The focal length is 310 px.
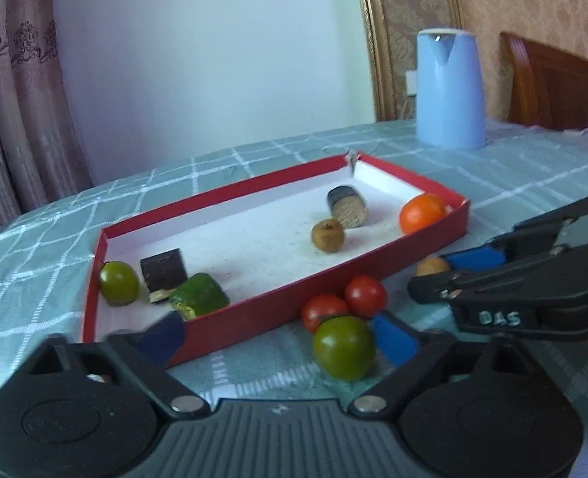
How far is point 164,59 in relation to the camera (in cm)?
96.8

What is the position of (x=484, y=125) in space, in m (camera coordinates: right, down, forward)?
(0.379, -0.222, 0.503)

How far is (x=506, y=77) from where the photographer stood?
97.1 cm

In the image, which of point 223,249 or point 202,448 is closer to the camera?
point 202,448

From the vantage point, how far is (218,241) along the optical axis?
0.30 meters

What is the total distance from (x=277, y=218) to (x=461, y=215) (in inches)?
7.23

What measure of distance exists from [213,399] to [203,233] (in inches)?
7.69

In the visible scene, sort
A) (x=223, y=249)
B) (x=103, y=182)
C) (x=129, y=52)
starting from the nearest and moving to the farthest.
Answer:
1. (x=223, y=249)
2. (x=129, y=52)
3. (x=103, y=182)

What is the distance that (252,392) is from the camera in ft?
0.50

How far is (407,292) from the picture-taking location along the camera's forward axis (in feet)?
0.67

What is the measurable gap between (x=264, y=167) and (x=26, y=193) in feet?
2.89

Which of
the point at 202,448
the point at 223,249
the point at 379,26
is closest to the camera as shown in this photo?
the point at 202,448

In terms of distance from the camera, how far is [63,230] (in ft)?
1.28

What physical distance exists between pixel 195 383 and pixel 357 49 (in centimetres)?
118.5

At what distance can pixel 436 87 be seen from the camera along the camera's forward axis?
491 mm

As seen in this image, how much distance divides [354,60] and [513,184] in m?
0.90

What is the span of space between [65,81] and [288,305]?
1.41 meters

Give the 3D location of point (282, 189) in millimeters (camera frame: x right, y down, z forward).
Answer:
(-13, -58, 365)

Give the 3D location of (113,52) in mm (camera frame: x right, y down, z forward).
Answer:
(-705, -742, 918)

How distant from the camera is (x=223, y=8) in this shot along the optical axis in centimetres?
89.6

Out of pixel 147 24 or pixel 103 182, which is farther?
pixel 103 182

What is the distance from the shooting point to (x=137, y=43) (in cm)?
91.9

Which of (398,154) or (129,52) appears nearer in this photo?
(398,154)
